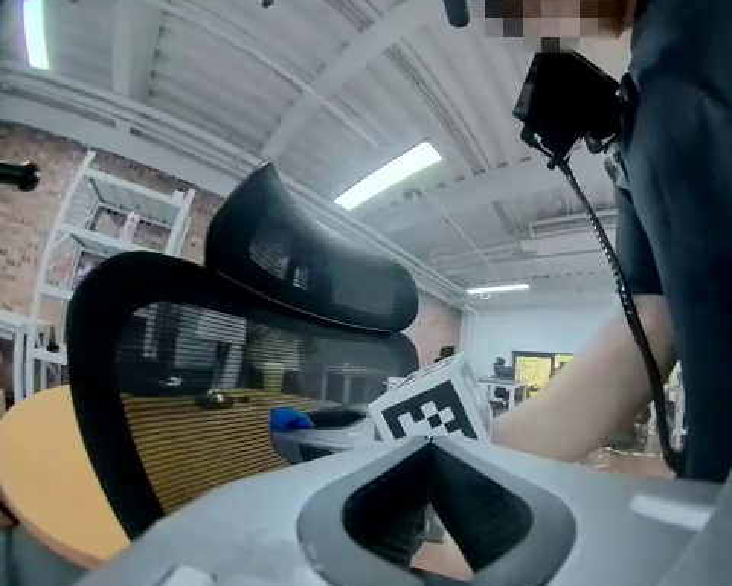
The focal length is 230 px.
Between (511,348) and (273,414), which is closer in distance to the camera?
(273,414)

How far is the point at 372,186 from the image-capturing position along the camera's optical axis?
2029 mm

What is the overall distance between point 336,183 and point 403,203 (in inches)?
35.17

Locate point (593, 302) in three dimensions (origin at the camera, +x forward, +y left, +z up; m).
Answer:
(2.884, -4.035, -0.065)

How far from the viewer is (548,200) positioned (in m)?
2.065

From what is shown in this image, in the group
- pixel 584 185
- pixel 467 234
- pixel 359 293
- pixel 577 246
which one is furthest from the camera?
pixel 467 234

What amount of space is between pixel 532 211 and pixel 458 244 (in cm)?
129.0

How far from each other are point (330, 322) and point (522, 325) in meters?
4.735

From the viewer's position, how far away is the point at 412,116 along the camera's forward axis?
1817mm

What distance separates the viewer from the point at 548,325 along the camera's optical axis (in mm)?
3472

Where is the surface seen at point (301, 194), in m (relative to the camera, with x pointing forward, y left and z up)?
(2.673, 0.776, 1.142)

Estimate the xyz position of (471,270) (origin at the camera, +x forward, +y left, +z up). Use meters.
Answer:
(3.877, -1.893, 0.436)

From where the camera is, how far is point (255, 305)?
25.5 centimetres

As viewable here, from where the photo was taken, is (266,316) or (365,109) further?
(365,109)

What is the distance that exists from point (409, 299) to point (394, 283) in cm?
4.5

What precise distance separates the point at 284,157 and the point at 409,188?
60.81 inches

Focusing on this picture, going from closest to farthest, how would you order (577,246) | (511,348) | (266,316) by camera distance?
(266,316), (577,246), (511,348)

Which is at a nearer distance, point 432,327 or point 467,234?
point 467,234

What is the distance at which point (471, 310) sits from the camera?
4664 mm

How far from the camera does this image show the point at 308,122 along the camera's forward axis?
2070 mm

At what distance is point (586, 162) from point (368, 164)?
86.59 inches

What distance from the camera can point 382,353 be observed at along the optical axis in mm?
411

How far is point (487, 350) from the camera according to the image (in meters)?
4.311
